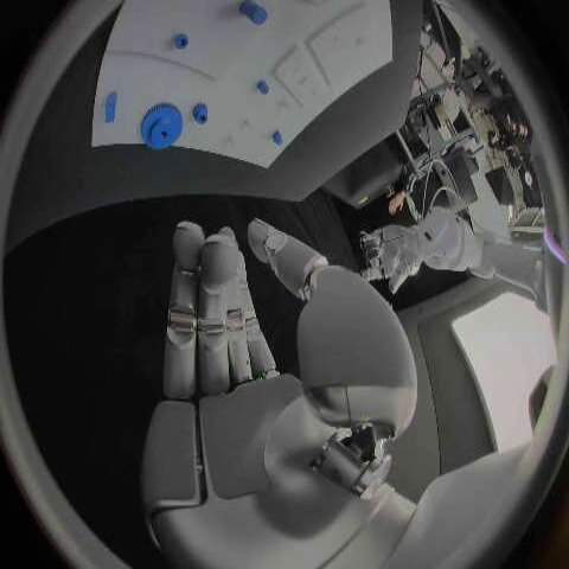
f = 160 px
- lens-to-spot at pixel x=281, y=122 distance: 263 millimeters.
- lens-to-spot at pixel x=287, y=222 distance: 1214 millimeters.
- lens-to-spot at pixel x=384, y=170 distance: 1019 millimeters.
- lens-to-spot at pixel x=161, y=189 distance: 248 millimeters.
- lens-to-spot at pixel x=330, y=115 distance: 298 millimeters.
- lens-to-spot at pixel x=350, y=180 distance: 1160 millimeters.
- the spot at pixel x=328, y=133 camera range: 364 millimeters.
- distance the spot at pixel x=161, y=189 to the spot at pixel x=384, y=170: 1471 millimeters.
